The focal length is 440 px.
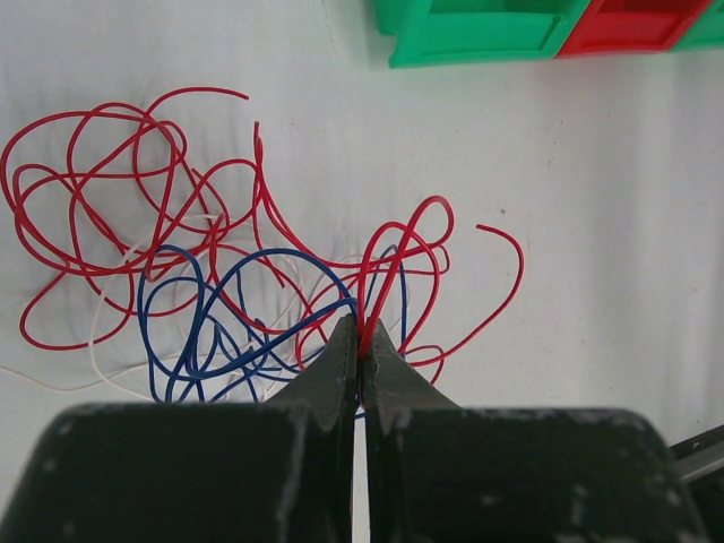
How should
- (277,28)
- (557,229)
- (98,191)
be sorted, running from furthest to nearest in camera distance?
1. (557,229)
2. (277,28)
3. (98,191)

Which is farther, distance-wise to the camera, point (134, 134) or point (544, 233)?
point (544, 233)

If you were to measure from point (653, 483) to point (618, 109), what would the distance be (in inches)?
15.84

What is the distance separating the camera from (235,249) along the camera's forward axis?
9.32 inches

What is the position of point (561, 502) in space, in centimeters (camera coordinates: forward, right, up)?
(2.8, 1.3, -1.5)

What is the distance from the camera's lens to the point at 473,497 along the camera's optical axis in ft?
0.093

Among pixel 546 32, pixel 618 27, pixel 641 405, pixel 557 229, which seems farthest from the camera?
pixel 641 405

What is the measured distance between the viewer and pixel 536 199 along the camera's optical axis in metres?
0.326

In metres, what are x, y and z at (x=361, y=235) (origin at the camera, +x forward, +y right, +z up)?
(0.268, -0.002, 0.023)

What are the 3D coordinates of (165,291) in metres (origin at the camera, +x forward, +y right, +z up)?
(0.223, -0.103, -0.009)

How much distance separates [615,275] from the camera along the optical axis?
37.4cm

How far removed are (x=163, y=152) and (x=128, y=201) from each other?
3.0 centimetres

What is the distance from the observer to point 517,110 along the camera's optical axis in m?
0.308

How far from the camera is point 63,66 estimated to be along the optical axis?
0.194 metres

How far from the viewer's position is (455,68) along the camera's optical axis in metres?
0.283

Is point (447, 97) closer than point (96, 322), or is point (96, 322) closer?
point (96, 322)

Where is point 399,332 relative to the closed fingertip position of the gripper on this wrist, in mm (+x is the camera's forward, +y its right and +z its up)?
(138, 25, -21)

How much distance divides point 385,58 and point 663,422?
442 millimetres

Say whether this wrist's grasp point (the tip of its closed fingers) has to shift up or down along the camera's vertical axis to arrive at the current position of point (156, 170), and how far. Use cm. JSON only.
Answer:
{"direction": "up", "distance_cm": 6.9}

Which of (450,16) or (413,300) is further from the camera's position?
(413,300)

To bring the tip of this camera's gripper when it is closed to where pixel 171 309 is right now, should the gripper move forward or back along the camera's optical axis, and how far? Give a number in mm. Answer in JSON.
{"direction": "forward", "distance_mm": 76}

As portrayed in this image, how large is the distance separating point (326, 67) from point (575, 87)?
0.203 metres

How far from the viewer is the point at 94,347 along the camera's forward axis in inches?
8.35

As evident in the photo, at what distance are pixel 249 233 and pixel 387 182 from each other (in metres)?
0.091

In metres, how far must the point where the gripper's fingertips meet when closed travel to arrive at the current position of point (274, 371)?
0.124

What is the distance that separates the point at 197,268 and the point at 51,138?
0.087 metres

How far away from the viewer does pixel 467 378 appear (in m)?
0.317
